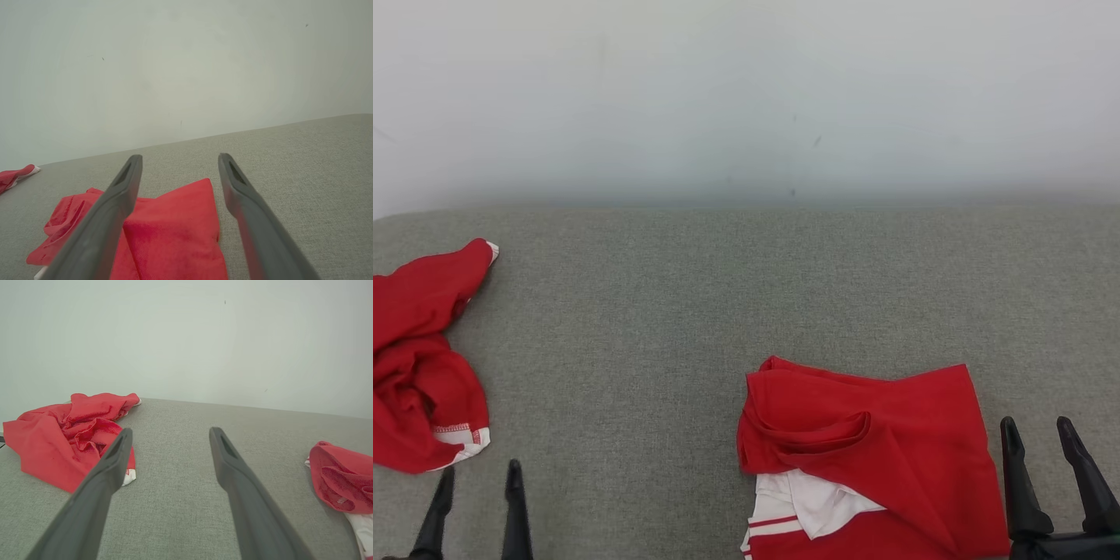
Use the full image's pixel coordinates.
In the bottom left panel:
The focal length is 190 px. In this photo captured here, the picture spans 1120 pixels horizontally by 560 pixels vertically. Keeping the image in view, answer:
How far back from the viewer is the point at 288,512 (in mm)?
227

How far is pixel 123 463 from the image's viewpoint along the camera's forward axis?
87mm

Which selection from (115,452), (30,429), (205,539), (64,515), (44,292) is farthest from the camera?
(44,292)

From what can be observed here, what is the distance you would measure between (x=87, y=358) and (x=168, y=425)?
17.40 inches

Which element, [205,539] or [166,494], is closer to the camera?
[205,539]

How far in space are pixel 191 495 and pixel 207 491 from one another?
22 millimetres

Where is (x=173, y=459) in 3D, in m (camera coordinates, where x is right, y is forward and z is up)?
(-0.019, 0.281, -0.059)

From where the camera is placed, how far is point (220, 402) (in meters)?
0.68

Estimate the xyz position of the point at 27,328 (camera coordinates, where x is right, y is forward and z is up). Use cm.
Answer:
(-51.7, 56.5, 30.1)

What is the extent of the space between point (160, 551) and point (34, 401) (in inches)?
30.52

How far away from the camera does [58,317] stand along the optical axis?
555mm

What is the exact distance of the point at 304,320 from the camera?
1.886 ft

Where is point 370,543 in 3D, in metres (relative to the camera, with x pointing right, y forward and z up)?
(0.199, 0.200, -0.132)

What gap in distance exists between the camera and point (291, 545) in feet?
0.18

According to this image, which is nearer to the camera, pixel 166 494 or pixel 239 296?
pixel 166 494

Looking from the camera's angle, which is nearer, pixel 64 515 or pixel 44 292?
pixel 64 515

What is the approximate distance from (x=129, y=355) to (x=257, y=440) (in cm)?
47.6

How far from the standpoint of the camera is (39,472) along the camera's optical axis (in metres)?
0.22

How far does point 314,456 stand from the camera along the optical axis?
281 mm

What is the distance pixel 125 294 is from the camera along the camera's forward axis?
53.7 cm

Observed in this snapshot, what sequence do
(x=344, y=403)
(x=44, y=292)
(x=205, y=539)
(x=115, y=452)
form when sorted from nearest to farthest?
(x=115, y=452) → (x=205, y=539) → (x=44, y=292) → (x=344, y=403)

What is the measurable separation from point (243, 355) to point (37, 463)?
0.60m

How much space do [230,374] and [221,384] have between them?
0.138 ft
